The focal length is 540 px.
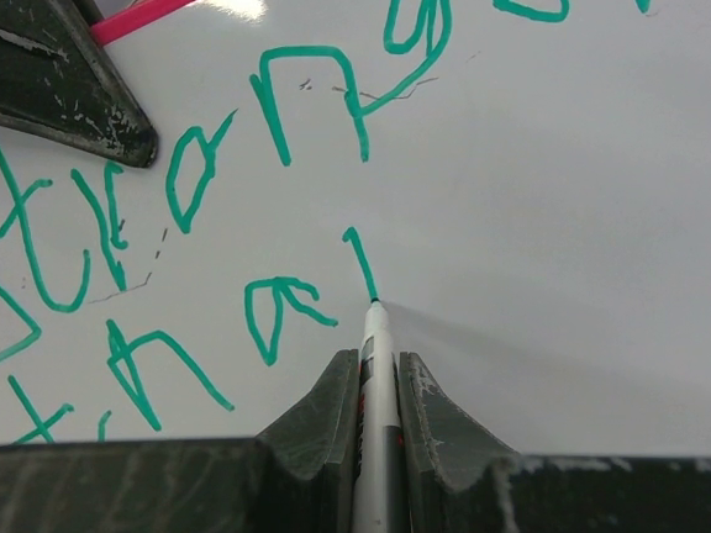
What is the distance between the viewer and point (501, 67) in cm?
15.9

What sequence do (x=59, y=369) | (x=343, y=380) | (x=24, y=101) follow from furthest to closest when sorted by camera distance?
(x=59, y=369) > (x=24, y=101) > (x=343, y=380)

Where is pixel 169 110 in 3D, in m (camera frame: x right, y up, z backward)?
(-0.055, 0.046, -0.162)

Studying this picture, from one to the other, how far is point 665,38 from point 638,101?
0.019 meters

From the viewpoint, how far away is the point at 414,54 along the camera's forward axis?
15.8 cm

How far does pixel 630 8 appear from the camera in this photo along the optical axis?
154mm

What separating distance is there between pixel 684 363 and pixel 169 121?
19.9 centimetres

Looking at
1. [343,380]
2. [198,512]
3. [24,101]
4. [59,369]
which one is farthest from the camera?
[59,369]

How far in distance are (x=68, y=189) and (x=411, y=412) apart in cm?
13.2

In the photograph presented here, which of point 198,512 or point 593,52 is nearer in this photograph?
point 198,512

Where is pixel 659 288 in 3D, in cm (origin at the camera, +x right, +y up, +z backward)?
(10.8, -0.8, -18.3)

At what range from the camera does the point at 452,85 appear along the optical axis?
161 mm

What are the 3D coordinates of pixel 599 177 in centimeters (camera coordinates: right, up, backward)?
(8.0, 2.9, -17.0)

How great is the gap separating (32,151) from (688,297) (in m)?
0.221

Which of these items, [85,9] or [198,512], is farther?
[85,9]

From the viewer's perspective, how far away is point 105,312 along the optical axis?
18.1cm

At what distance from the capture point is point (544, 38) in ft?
0.514

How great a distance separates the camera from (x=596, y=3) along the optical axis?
0.504 feet

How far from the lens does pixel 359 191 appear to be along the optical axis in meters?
0.171

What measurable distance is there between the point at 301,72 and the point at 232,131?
2.7 centimetres

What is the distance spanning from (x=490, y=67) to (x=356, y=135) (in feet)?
0.149

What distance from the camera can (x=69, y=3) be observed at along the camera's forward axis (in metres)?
0.149
